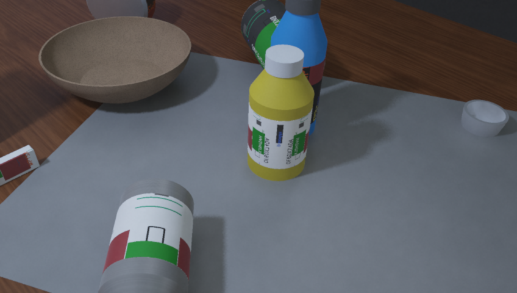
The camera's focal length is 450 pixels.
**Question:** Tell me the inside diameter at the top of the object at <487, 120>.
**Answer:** 3.8 centimeters

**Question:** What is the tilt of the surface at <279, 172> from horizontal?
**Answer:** 90 degrees

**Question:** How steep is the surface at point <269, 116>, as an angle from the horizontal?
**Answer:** 90 degrees

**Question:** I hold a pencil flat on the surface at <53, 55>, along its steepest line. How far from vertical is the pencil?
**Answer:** 28 degrees

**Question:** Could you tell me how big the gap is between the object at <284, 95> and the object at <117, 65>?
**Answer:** 10.8 centimeters

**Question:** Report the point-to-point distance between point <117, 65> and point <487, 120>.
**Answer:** 42.4 centimeters

